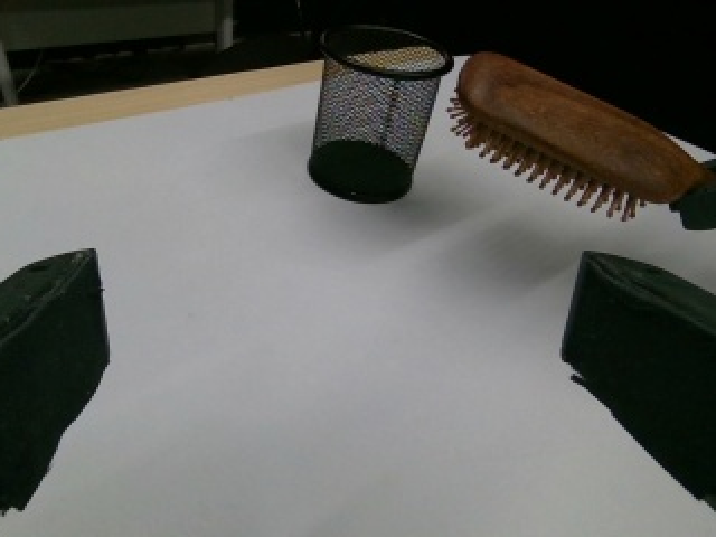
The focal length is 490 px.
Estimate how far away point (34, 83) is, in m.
1.784
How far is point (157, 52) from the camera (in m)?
2.119
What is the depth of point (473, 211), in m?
0.369
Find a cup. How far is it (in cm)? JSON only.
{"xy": [354, 175], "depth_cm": 34.9}
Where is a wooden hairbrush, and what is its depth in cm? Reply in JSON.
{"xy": [560, 137], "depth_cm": 24.8}
